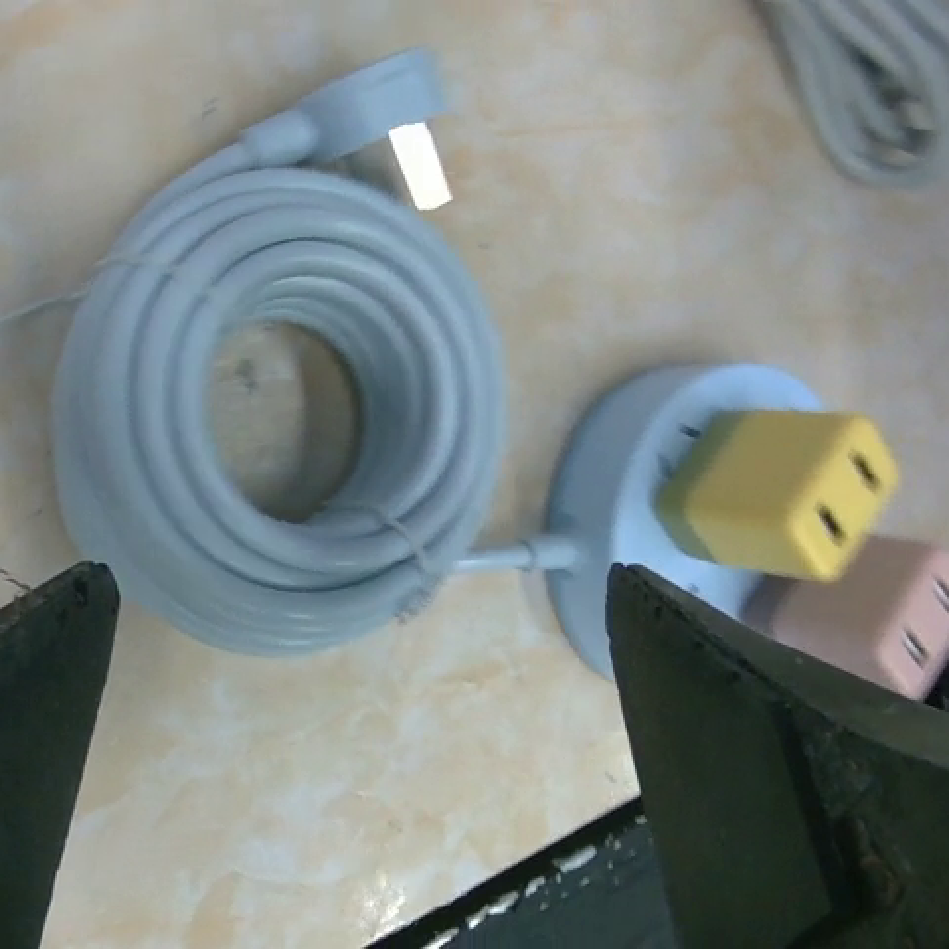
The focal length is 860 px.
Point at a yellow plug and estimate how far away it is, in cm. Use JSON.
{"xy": [783, 483], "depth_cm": 21.2}
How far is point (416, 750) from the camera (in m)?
0.245
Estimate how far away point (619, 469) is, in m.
0.238
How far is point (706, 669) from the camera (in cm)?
10.4
